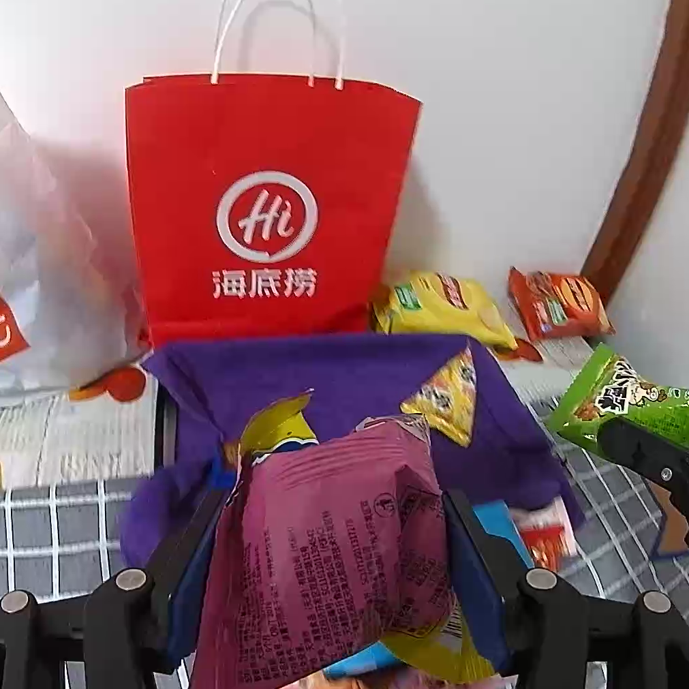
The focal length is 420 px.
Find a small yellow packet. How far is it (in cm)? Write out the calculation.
Location: (446, 398)
Edges: (433, 375), (473, 421)
Size in pixels = √((473 − 433)² + (421 − 375)²) = 61 px
Real size ≈ 5.7 cm
Depth = focal length × real size / size in pixels = 420 × 5.7 / 61 = 39.2 cm
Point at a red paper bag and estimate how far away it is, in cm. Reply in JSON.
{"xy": [268, 182], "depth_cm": 30.3}
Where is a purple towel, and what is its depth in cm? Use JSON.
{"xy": [359, 376], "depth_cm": 42.2}
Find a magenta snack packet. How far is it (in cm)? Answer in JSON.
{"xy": [332, 540], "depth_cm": 9.0}
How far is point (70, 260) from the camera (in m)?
0.29
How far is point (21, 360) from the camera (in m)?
0.29
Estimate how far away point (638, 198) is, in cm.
49.2
